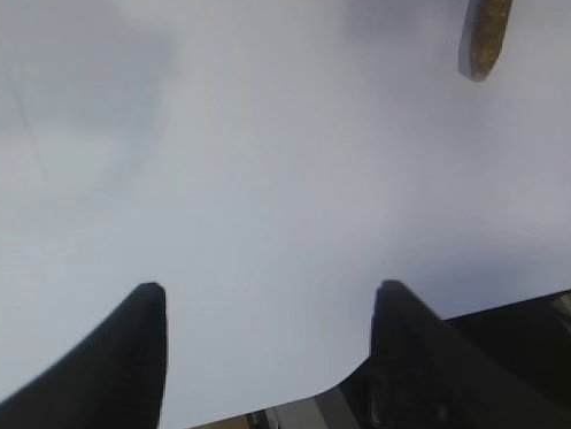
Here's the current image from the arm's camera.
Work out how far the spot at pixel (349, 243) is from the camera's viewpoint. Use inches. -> 11.5
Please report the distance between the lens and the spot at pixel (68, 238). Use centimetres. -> 26.8
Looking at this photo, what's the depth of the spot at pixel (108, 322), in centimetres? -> 9.9
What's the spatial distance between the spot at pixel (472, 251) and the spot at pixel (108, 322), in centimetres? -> 24.1
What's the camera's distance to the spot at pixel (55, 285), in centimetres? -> 27.3
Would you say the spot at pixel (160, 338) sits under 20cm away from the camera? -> yep
